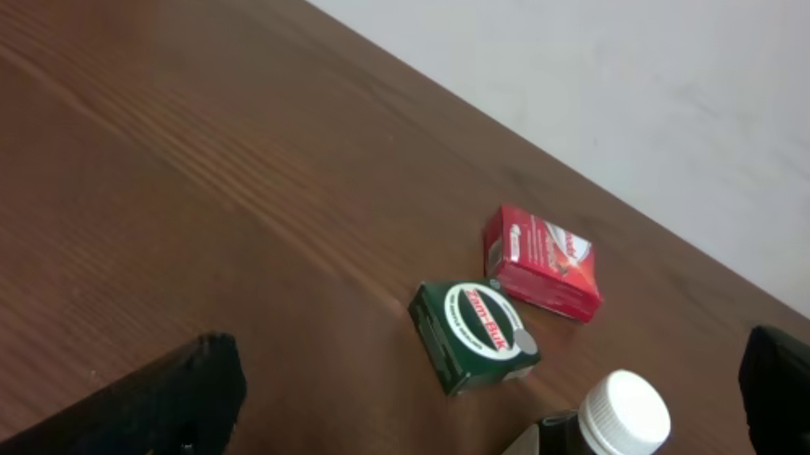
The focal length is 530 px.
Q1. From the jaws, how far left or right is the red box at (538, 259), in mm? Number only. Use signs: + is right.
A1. 41

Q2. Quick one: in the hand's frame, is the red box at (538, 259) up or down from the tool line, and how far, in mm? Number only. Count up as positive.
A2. -154

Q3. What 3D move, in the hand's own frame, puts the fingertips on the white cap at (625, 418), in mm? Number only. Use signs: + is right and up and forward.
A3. 53, -94, 62

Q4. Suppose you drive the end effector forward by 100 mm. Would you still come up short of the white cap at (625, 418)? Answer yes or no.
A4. no

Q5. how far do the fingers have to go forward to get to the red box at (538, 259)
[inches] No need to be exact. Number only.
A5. 10

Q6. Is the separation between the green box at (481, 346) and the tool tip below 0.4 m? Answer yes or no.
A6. yes

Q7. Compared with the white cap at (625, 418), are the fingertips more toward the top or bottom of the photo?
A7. top

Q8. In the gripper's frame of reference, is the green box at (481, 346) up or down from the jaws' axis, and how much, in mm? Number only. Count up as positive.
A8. -151

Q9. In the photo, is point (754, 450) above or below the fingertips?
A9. below

